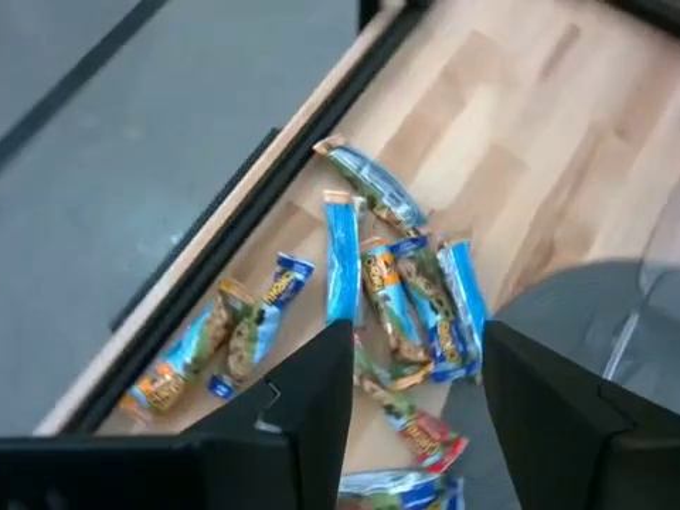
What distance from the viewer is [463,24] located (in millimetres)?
493

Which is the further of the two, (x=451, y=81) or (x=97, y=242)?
(x=97, y=242)

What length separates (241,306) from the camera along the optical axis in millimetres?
398

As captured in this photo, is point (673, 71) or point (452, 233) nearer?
point (452, 233)

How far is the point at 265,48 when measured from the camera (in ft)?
5.01

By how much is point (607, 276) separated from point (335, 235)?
252 millimetres

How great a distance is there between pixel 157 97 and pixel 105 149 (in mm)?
230

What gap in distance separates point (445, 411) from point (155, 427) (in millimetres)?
241

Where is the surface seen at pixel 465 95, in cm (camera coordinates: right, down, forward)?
(13.0, -16.5, 46.7)

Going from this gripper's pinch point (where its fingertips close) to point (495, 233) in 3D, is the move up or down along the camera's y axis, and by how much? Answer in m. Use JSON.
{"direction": "up", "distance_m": 0.041}

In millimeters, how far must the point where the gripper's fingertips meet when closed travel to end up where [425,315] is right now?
282

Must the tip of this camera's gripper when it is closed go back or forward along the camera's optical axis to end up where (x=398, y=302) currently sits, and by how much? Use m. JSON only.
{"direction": "forward", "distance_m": 0.275}

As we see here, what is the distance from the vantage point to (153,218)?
54.03 inches

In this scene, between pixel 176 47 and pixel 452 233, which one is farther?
pixel 176 47

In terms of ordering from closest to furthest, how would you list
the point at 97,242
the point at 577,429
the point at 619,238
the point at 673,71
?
the point at 577,429, the point at 619,238, the point at 673,71, the point at 97,242

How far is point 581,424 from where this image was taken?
60 mm

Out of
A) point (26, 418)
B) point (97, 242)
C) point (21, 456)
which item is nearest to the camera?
point (21, 456)

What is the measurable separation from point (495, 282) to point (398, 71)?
0.24 m

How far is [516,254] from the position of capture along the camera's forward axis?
41.5cm

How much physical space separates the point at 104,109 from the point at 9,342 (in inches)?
28.91

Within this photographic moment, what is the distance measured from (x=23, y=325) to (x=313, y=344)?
1.49 meters

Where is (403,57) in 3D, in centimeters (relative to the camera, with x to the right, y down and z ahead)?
(6.8, -20.9, 48.3)

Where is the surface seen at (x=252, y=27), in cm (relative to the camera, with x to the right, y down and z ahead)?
(-28.7, -75.7, 155.7)

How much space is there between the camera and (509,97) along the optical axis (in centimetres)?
46.4

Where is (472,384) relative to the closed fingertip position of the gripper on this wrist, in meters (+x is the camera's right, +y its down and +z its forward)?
(0.094, 0.091, 0.274)

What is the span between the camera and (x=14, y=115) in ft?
4.96

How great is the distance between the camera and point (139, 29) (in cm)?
158.5
